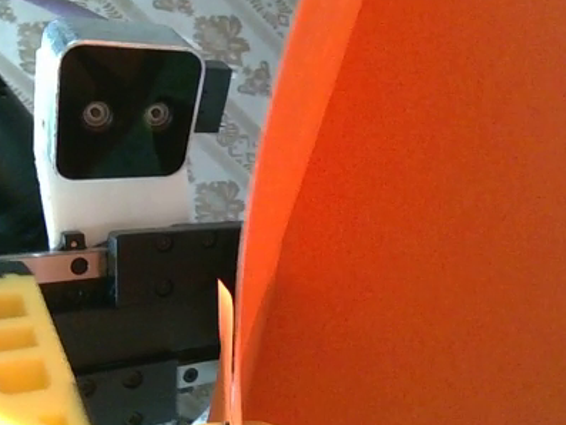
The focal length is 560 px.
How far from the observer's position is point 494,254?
0.467ft

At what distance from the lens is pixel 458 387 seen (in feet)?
0.46

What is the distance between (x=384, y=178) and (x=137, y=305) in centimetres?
9.1

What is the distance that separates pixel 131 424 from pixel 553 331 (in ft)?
0.43

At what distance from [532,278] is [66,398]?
0.11 metres

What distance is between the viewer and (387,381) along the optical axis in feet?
0.45

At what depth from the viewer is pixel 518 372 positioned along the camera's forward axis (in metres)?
0.14

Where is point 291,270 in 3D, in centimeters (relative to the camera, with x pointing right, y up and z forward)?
(0.2, -1.4, 13.2)

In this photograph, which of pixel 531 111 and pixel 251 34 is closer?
pixel 531 111

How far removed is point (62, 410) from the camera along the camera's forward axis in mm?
107

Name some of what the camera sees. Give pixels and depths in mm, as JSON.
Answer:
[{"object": "paper", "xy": [478, 253], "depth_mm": 142}]

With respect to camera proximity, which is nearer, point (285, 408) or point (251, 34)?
point (285, 408)

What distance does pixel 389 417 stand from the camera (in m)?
0.14

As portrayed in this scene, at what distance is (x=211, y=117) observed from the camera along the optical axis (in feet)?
0.59

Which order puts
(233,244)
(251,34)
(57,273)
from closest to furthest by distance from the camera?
(57,273)
(233,244)
(251,34)

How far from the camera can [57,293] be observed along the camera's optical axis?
172 mm

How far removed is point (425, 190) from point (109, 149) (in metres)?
0.09

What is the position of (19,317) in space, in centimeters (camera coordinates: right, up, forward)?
(-6.6, -2.6, 13.1)
